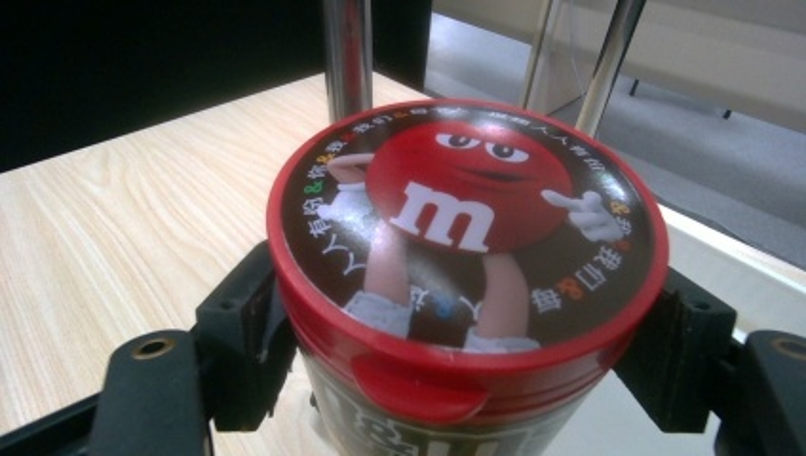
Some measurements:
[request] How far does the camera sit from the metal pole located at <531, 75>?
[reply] 171.2 centimeters
